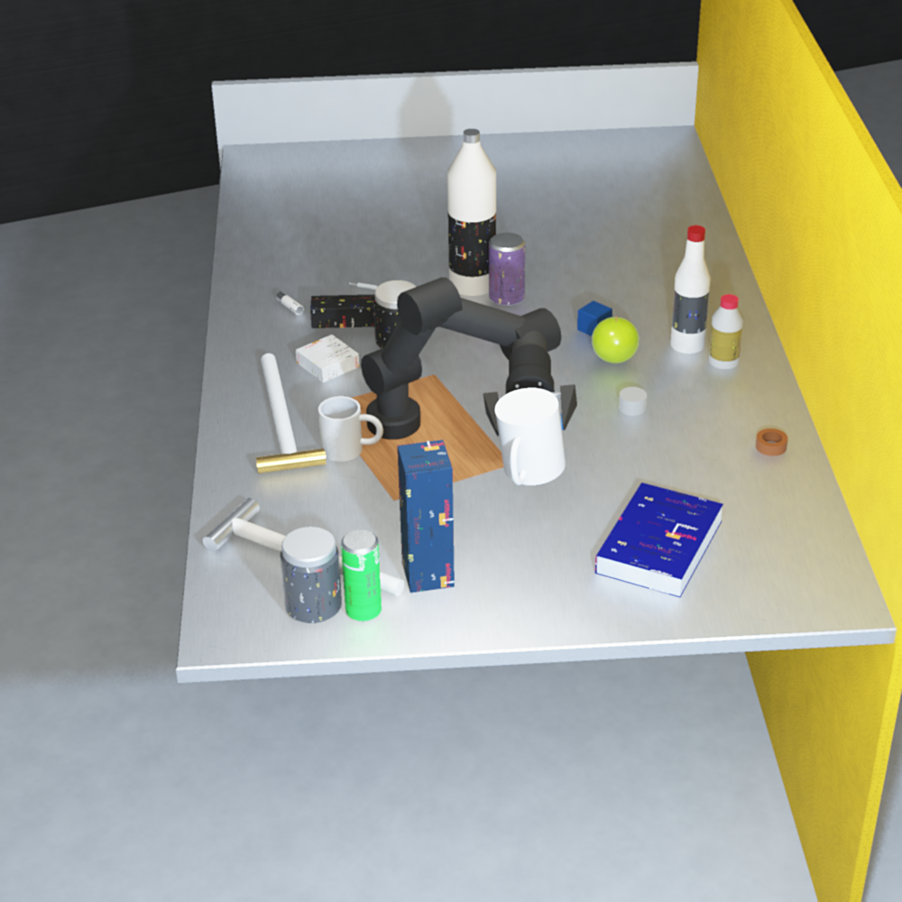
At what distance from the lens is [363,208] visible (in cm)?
351.6

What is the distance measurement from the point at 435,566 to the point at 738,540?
1.553 feet

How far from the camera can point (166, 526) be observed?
3.901m

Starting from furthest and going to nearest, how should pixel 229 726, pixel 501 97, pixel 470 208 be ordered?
pixel 501 97, pixel 229 726, pixel 470 208

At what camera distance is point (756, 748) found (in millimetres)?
3330

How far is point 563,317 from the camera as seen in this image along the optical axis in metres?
3.175

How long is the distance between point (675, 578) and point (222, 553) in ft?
2.237

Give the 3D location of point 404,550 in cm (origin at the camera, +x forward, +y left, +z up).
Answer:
(256.5, 6.8, -14.6)

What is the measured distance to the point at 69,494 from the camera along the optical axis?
4000mm

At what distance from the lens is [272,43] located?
16.487ft

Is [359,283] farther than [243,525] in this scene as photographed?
Yes

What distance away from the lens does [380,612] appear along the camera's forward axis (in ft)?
8.274

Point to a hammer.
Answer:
[283,428]

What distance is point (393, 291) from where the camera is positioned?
3049 millimetres

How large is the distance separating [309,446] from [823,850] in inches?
43.73

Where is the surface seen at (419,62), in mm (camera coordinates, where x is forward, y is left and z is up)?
(5228, 93, 1163)

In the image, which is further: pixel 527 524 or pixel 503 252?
pixel 503 252

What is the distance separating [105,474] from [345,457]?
54.65 inches
